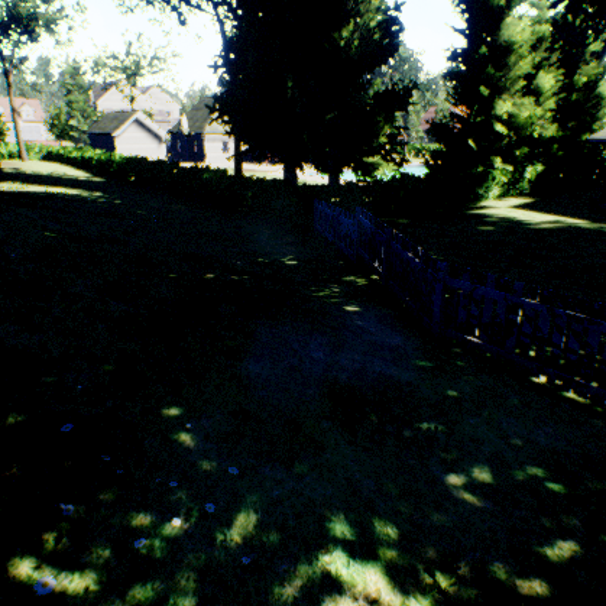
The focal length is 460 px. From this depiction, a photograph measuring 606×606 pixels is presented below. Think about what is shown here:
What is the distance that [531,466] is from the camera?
4.32 meters

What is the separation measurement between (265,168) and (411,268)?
42952 millimetres

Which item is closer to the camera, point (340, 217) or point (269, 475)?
point (269, 475)

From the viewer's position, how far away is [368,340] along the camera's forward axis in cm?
656

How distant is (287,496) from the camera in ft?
11.5

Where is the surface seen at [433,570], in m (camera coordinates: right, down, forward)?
(0.85, 1.73, 3.07)

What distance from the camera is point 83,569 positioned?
9.49 ft

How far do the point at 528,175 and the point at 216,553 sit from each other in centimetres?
3078

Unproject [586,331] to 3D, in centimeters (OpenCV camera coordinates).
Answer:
(519, 52, 830)

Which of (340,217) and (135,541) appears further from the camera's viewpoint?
(340,217)

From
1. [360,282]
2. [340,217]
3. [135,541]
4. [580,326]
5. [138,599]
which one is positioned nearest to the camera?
[138,599]

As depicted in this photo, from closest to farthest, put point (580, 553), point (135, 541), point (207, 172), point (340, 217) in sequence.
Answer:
point (135, 541), point (580, 553), point (340, 217), point (207, 172)

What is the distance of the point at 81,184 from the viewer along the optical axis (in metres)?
34.1

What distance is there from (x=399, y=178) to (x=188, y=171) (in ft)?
43.6

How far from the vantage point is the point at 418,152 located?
63963 millimetres

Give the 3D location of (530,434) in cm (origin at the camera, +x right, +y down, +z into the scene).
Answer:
(237, 136, 480)

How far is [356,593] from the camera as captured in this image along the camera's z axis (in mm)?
2888

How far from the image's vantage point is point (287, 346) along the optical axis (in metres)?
5.98

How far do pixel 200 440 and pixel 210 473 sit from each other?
0.40m

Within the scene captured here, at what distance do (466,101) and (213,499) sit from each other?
29.9 meters

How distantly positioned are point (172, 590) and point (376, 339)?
4437mm

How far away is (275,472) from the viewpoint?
374cm
